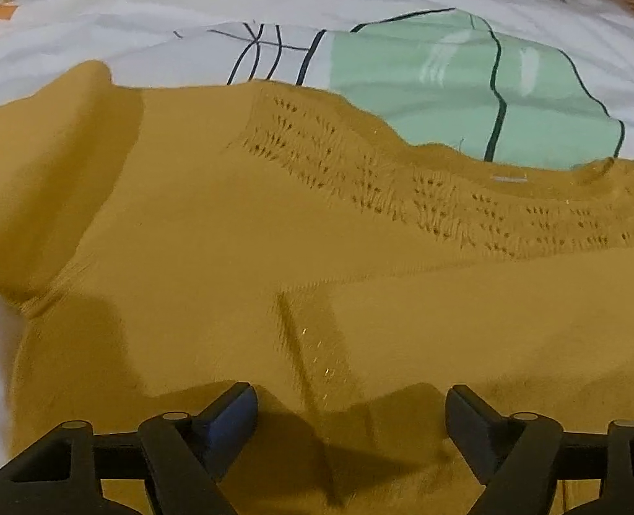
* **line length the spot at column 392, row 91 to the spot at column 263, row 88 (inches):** 3
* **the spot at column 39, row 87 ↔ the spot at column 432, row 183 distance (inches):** 9
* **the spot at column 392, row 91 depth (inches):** 11
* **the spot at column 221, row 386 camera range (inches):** 6
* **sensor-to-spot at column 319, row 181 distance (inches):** 8
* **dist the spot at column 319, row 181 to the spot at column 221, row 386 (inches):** 4
